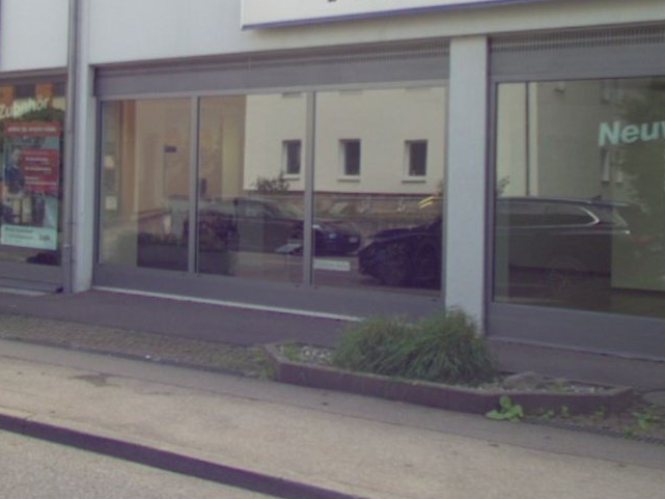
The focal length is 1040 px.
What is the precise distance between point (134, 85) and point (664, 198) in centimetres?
749

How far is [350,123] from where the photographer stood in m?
18.5

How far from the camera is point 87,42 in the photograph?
1276cm

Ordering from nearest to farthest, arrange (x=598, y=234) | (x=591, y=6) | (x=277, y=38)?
(x=591, y=6) < (x=277, y=38) < (x=598, y=234)

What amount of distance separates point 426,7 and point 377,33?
734 mm

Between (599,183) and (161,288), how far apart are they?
9484 millimetres

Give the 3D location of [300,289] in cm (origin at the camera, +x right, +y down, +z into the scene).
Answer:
(-38, 42, 1144)

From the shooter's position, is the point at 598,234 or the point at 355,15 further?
the point at 598,234

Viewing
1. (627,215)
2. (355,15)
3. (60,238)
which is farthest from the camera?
(627,215)

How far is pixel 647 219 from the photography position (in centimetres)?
1541

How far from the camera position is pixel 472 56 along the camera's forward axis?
1017 cm

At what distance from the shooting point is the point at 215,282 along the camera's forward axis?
1190 centimetres

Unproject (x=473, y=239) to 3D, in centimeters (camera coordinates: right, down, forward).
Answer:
(132, -11, 1034)

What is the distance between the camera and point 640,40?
942 centimetres

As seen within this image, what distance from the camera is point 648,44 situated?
9.39 metres

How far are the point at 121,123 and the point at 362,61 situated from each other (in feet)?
13.2

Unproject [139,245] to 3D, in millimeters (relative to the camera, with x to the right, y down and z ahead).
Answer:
(-2394, -41, 12690)

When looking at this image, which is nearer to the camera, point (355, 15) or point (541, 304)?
point (541, 304)

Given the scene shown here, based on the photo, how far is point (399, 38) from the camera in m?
10.7

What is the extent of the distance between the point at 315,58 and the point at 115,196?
3747mm

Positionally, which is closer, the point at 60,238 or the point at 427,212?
the point at 60,238

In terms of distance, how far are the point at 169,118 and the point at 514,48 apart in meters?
9.70

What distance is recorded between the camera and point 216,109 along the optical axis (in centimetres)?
1800
